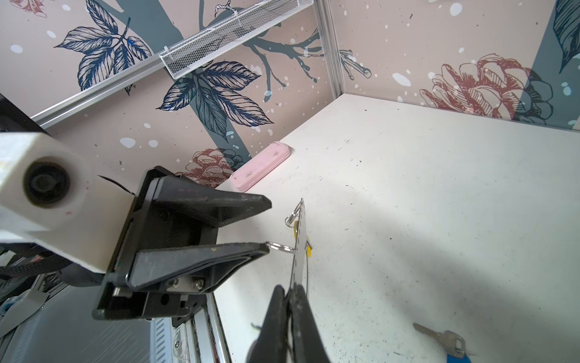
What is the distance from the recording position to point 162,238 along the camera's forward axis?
0.147 m

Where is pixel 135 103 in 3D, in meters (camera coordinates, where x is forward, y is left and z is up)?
(0.565, 0.427, 0.195)

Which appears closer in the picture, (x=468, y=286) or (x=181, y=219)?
(x=181, y=219)

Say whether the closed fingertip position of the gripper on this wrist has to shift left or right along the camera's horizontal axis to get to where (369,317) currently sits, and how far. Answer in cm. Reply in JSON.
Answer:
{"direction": "right", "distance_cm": 11.9}

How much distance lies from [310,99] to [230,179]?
453 millimetres

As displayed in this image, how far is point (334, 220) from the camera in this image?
435 mm

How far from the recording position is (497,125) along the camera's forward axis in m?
0.448

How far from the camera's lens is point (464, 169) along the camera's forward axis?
1.333 feet

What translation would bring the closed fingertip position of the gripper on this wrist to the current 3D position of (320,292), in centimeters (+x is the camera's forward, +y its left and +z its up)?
(25.5, -5.4, -13.2)

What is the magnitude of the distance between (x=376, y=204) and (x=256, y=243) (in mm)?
362

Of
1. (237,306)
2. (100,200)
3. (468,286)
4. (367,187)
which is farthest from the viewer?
(367,187)

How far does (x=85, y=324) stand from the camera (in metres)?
0.487

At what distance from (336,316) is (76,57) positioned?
0.760 metres

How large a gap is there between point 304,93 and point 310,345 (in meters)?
0.840

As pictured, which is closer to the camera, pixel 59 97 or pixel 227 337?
pixel 227 337

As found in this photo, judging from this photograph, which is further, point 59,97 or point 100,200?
point 59,97

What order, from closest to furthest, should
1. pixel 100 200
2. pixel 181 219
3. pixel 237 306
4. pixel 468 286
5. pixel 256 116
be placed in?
pixel 100 200 → pixel 181 219 → pixel 468 286 → pixel 237 306 → pixel 256 116

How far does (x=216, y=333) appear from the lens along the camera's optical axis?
14.37 inches

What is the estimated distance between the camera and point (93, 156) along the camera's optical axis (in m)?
0.563

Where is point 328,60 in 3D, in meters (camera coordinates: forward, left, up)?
(0.804, -0.155, 0.433)

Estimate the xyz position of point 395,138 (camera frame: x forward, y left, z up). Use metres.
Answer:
(0.539, -0.282, 0.098)

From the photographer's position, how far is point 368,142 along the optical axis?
569mm

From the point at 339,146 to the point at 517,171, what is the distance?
1.181ft

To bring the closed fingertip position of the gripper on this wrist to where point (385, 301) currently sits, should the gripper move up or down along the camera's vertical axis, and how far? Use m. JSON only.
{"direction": "down", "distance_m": 0.122}

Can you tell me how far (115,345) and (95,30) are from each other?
65.9 centimetres

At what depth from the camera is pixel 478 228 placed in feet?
1.073

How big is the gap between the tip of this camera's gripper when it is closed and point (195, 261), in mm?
62
